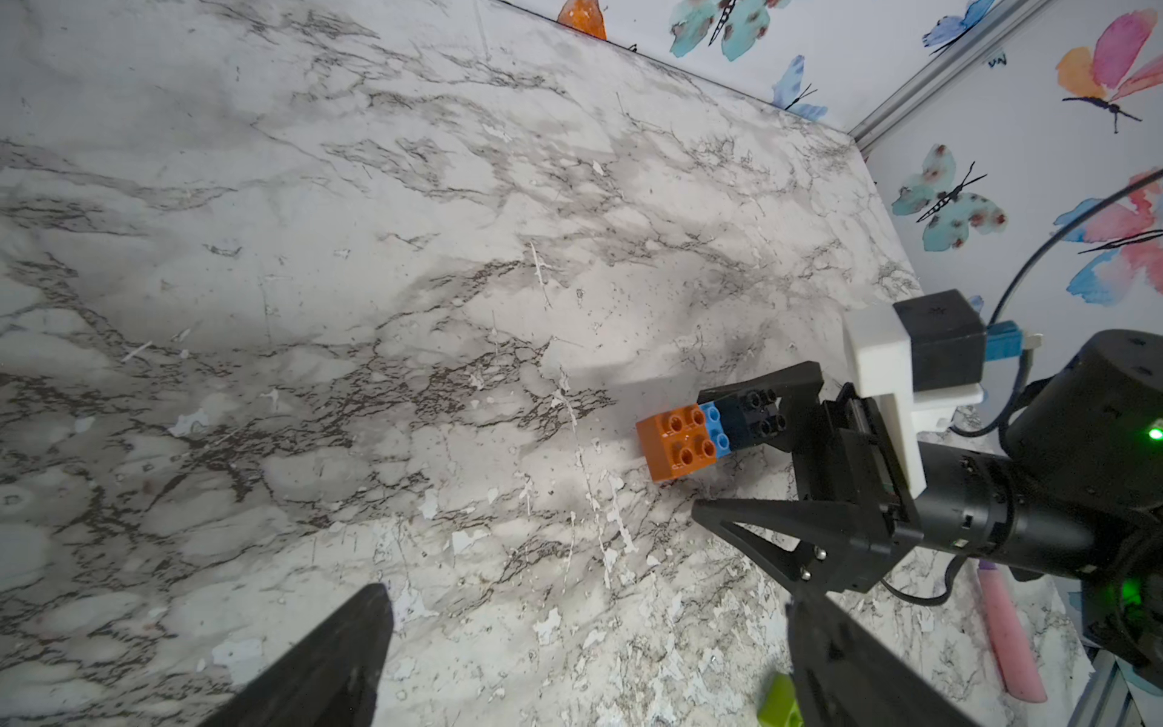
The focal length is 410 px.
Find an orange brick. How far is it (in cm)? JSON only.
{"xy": [672, 435], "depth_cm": 22.4}
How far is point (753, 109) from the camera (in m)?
0.508
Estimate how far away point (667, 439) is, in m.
0.224
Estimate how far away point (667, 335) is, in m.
0.313
